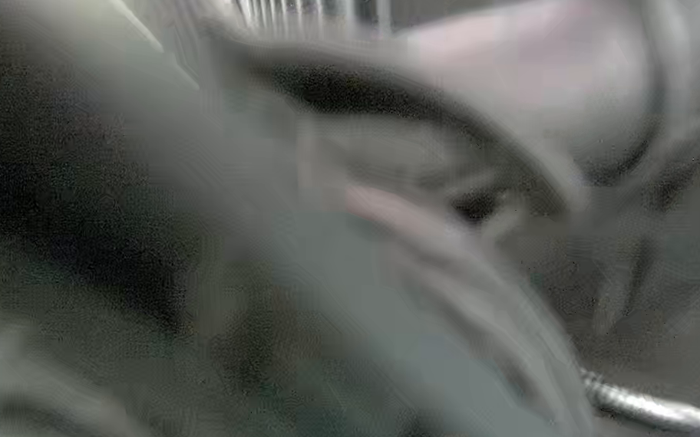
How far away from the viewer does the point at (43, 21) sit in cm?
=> 3.4 cm.
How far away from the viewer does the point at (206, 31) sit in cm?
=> 4.6 cm.
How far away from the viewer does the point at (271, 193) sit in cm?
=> 4.0 cm.
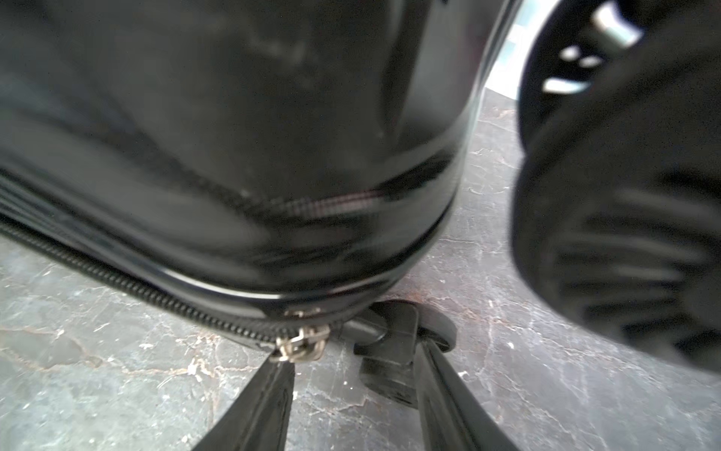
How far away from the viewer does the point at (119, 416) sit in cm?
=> 14.0 cm.
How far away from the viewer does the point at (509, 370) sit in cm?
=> 18.3 cm.
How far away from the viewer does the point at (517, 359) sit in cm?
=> 18.7 cm.
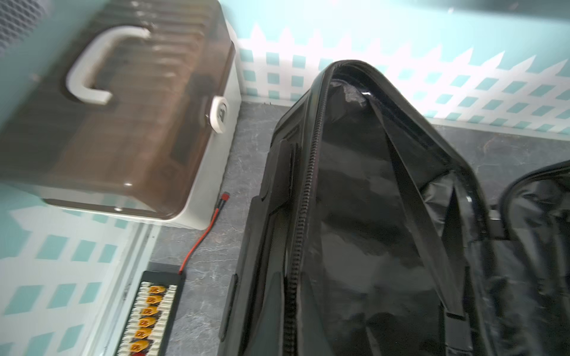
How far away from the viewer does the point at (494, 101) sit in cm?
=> 47.3 cm.
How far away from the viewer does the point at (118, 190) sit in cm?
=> 19.2 cm.
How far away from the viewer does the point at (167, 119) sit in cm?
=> 22.2 cm.
